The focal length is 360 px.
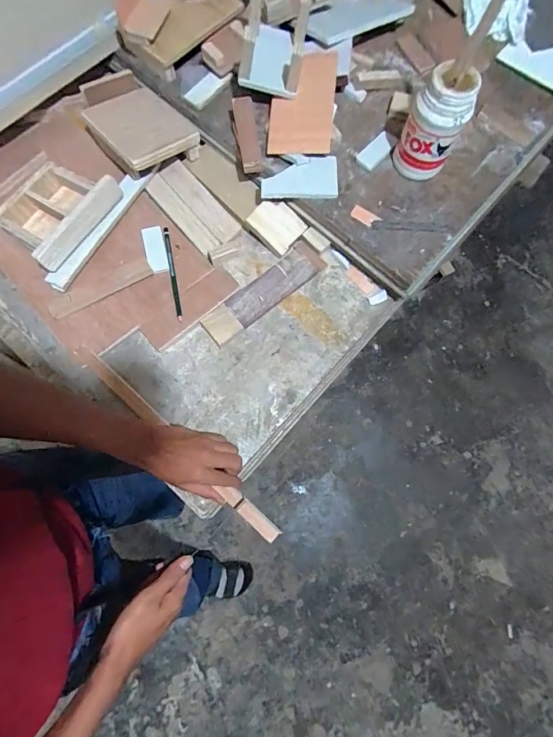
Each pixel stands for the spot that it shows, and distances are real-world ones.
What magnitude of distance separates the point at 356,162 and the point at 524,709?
160.1cm

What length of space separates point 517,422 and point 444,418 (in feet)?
0.886

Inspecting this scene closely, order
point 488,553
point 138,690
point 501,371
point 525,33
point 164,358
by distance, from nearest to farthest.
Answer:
point 164,358, point 525,33, point 138,690, point 488,553, point 501,371

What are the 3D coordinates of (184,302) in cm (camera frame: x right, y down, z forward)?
(-13.9, -10.0, 54.6)

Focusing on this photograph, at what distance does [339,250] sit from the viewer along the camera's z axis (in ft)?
1.904

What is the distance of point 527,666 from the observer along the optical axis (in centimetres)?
113.8

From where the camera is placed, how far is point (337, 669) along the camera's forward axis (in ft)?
3.734

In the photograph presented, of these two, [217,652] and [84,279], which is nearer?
[84,279]

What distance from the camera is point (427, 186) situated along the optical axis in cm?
56.3

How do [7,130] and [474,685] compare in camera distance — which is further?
[474,685]

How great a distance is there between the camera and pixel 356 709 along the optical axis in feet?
3.649

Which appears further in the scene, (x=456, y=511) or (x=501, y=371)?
(x=501, y=371)

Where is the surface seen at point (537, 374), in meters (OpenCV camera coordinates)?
(0.981, 0.022, 1.360)

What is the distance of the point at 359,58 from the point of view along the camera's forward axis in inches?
23.62

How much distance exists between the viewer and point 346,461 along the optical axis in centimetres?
129.8

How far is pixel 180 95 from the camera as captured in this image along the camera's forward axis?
581mm

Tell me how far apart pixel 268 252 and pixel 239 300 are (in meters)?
0.105

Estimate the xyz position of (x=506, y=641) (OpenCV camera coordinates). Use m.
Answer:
(0.735, 0.874, 1.156)

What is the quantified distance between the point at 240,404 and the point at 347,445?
870mm

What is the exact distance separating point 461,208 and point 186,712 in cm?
150.1

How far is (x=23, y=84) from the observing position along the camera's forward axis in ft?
1.773

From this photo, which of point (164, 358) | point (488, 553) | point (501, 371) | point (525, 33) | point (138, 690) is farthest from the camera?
point (501, 371)

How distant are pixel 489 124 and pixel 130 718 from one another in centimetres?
170.4
